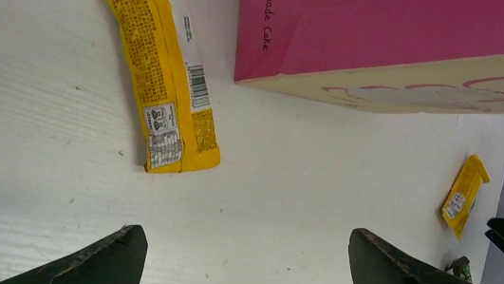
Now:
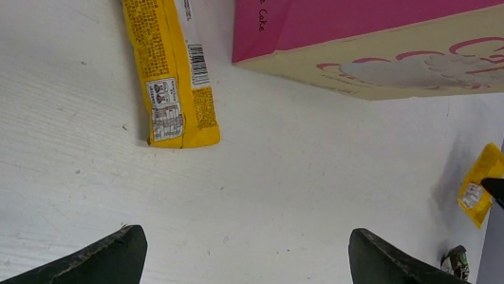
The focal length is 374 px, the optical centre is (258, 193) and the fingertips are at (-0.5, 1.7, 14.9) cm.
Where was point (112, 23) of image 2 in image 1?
[108, 45]
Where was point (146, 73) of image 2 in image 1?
[143, 99]
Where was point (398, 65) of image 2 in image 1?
[407, 93]
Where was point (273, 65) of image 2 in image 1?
[277, 85]
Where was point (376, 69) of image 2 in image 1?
[384, 94]
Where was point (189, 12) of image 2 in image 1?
[189, 32]
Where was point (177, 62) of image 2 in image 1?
[176, 86]
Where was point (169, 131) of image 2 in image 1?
[167, 157]
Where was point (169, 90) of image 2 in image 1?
[167, 116]
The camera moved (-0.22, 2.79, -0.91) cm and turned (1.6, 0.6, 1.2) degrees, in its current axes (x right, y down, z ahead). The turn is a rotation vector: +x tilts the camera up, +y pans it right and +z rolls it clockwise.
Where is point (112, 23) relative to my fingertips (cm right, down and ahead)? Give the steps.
Same point in image 1: (108, 45)
Lens distortion: small
Corrected for the turn = (108, 45) rotated by (-1.6, -0.6, -1.2) degrees = (102, 60)
Parallax in y = 60 - 23 = 37 px
Pixels from centre = 60 - 193 = -133 px
Depth = (focal length * move down - pixels from centre * move ahead) / parallax = (374 * 2.79 - (-133) * (-0.91)) / 37 = (1043.46 - 121.03) / 37 = 922.43 / 37 = 24.9 cm
Right of the camera ≈ -9.8 cm
Down from the camera ≈ -11.4 cm
Offset = (right, down, depth) - fingertips = (-9.8, -11.4, 24.9) - (-0.5, 1.7, 14.9) = (-9.3, -13.1, 10.0) cm
Would the fingertips close on that exact spot? no
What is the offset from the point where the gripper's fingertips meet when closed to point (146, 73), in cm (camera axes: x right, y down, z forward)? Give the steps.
Same point in image 1: (143, 99)
Lens distortion: small
Corrected for the turn = (143, 99) rotated by (-1.6, -0.6, -1.2) degrees = (138, 112)
Parallax in y = 112 - 73 = 39 px
Pixels from centre = 112 - 193 = -81 px
Depth = (focal length * move down - pixels from centre * move ahead) / parallax = (374 * 2.79 - (-81) * (-0.91)) / 39 = (1043.46 - 73.71) / 39 = 969.75 / 39 = 24.9 cm
Right of the camera = (x - centre x) * depth / focal length = (146 - 258) * 24.9 / 374 = -7.5 cm
Down from the camera = (y - centre y) * depth / focal length = (73 - 193) * 24.9 / 374 = -8.0 cm
Offset = (right, down, depth) - fingertips = (-7.5, -8.0, 24.9) - (-0.5, 1.7, 14.9) = (-7.0, -9.7, 10.0) cm
Would the fingertips close on that exact spot? no
